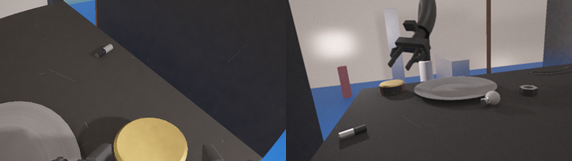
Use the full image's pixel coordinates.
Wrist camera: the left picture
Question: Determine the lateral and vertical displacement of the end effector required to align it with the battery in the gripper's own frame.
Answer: The horizontal and vertical correction to target the battery is 5.3 inches left and 5.2 inches up.

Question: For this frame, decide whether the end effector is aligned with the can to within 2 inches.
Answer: Yes

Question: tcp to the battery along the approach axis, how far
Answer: To be level with the battery, the gripper must still advance 10.2 inches.

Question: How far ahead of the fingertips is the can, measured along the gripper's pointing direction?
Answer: In the pointing direction, the distance still to close between the jaws and the can is 2.0 inches.

